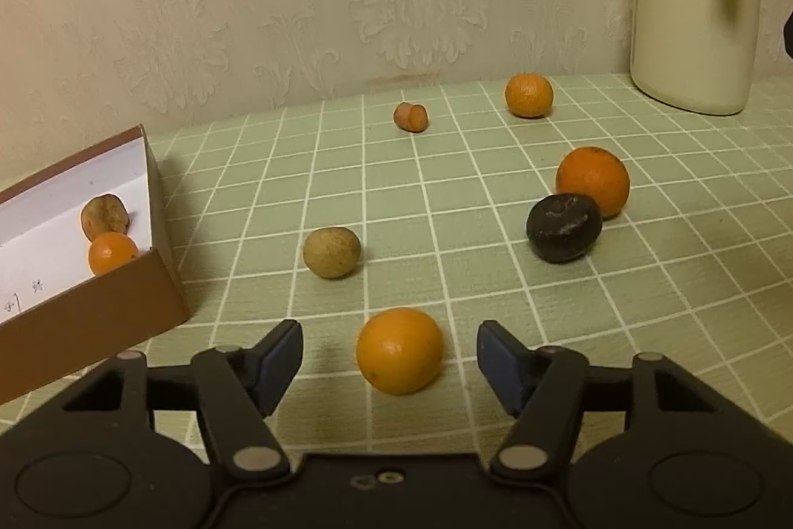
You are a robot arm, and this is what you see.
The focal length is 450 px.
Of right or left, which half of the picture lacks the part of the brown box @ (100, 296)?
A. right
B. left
A.

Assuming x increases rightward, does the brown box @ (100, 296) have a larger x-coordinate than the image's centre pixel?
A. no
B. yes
A.

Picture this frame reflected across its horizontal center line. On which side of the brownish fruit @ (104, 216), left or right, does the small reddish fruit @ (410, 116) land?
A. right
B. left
A.

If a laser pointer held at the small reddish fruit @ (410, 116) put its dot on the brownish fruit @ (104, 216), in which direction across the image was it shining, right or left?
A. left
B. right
A.

